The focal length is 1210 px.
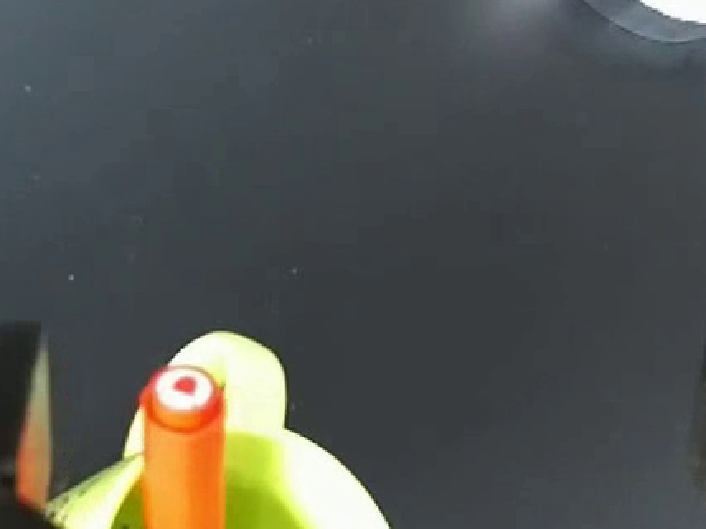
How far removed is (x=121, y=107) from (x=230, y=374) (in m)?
0.14

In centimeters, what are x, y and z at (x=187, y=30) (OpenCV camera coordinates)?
(-6.3, -8.9, 45.1)

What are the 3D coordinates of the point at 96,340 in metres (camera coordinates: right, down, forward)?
(-0.083, 0.025, 0.383)

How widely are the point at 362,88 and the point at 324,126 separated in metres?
0.03

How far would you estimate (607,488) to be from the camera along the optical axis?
48.7 cm

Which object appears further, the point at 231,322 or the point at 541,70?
the point at 541,70

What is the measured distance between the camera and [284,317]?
0.43 meters

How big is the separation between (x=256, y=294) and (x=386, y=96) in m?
0.12

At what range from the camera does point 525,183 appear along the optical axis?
52.6 cm

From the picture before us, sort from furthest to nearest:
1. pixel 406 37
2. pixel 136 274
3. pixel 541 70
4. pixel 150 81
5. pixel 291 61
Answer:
pixel 541 70 > pixel 406 37 > pixel 291 61 > pixel 150 81 > pixel 136 274

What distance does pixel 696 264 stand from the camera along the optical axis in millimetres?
568

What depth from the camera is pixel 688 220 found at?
0.58 meters

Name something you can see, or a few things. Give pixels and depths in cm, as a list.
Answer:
- dark table (246,79): 45.9 cm
- red marker (183,477): 25.5 cm

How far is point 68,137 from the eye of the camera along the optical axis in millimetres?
405

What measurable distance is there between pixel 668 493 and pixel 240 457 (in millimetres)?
263

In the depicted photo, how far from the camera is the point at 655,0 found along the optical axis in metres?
0.59

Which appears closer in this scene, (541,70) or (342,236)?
(342,236)

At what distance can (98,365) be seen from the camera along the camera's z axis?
0.38m
